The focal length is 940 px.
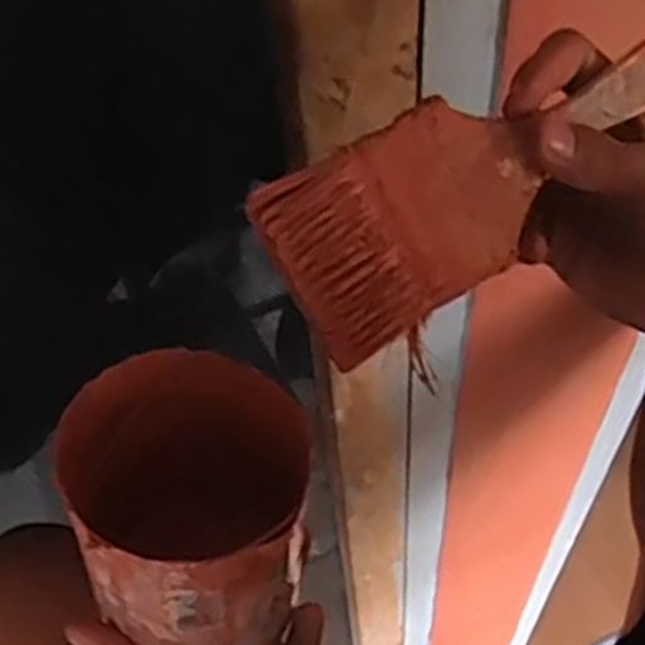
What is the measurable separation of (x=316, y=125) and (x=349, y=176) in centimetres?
16.0

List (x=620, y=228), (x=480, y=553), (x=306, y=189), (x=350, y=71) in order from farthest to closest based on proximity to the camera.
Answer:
(x=480, y=553) → (x=350, y=71) → (x=620, y=228) → (x=306, y=189)

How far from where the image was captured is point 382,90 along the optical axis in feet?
1.517

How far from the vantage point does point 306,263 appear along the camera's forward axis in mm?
308

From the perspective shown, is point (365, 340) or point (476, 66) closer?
point (365, 340)

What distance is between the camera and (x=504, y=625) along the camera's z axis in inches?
57.41

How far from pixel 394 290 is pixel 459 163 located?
0.163ft

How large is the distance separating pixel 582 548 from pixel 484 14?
4.410 ft

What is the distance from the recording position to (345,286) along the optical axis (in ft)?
1.018

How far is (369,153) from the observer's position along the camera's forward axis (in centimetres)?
31.3

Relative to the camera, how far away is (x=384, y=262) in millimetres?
314

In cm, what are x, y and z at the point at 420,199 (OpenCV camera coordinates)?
(3.3, -4.1, 31.9)

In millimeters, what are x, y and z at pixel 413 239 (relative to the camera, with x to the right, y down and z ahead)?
(31, -28, 320)

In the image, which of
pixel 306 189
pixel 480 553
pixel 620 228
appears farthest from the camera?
pixel 480 553

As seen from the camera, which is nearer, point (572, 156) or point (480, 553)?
point (572, 156)

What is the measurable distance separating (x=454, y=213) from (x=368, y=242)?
3.4cm

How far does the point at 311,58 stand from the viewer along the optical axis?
435mm

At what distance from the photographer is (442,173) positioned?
32.2 cm

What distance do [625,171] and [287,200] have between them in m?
0.119

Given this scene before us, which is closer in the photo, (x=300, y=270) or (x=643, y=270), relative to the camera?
(x=300, y=270)

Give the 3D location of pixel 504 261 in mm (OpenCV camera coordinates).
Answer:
(65, -22, 332)

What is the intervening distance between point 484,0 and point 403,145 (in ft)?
0.515

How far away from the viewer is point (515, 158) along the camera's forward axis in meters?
0.330
